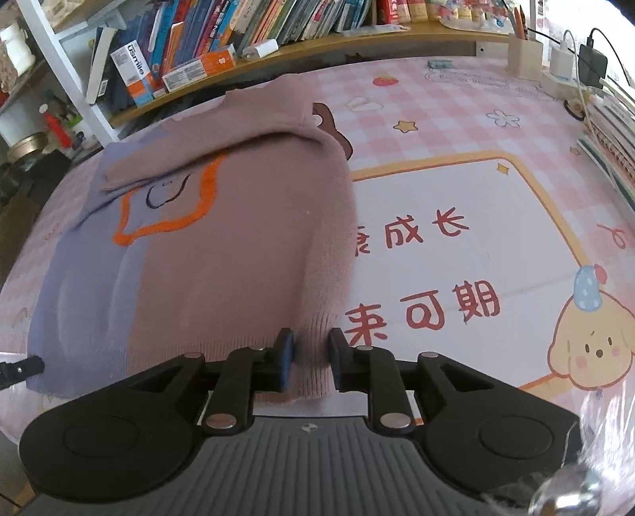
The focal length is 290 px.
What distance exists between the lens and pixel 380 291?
0.181 metres

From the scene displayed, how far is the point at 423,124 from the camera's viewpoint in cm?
27.4

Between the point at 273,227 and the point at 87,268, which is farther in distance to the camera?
the point at 87,268

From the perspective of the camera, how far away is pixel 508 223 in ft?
0.603

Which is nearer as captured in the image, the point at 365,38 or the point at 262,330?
the point at 262,330

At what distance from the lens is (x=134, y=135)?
49.5 centimetres

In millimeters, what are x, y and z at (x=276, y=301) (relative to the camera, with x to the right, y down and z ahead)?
(-19, 24, 185)

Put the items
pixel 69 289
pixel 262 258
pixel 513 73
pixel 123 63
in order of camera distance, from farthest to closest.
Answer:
pixel 123 63, pixel 513 73, pixel 69 289, pixel 262 258

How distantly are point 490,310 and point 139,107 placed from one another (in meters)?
0.679

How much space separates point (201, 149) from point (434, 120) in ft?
0.866

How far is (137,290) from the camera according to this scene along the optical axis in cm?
22.2

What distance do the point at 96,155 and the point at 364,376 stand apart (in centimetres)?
72.3

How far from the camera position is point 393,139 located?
268 mm

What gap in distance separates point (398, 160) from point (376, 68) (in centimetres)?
26.5

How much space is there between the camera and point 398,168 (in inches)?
9.52

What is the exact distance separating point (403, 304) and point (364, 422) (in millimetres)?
125

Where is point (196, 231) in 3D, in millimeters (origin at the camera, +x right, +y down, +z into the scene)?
(-96, -28, 245)

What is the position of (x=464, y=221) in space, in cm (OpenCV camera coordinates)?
(11.6, -3.1, 19.5)

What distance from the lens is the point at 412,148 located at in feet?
0.834

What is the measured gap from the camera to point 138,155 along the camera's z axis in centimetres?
35.4

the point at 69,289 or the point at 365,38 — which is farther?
the point at 365,38

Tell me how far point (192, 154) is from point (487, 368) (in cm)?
34.5

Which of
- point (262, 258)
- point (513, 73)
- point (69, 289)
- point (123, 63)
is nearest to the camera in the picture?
point (262, 258)
